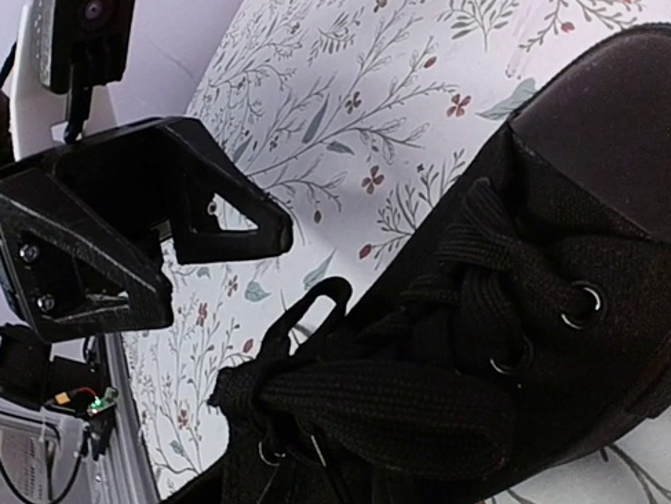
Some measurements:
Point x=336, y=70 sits 285mm from the camera.
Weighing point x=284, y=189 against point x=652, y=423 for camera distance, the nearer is point x=652, y=423.
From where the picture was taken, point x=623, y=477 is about 96mm away.
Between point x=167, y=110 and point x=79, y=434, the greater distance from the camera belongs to point x=167, y=110.
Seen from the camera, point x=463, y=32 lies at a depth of 199mm.
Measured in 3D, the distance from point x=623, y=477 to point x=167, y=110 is 701mm.
